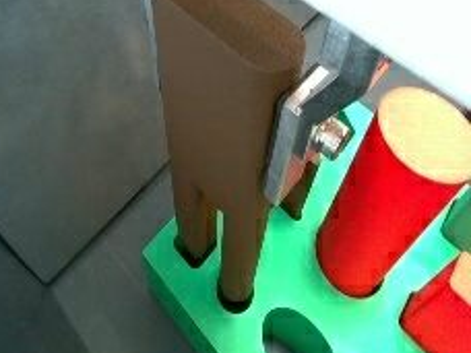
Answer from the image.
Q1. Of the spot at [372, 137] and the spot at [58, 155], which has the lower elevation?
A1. spot at [58, 155]

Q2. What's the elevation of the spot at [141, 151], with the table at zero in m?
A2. 0.025

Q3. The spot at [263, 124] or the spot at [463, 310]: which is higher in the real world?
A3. spot at [263, 124]

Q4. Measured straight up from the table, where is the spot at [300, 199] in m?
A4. 0.069

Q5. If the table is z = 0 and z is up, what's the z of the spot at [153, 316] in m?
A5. 0.000

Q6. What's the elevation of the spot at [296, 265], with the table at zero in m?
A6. 0.050

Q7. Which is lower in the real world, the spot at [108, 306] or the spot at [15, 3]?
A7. spot at [108, 306]

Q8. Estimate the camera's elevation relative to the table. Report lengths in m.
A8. 0.265

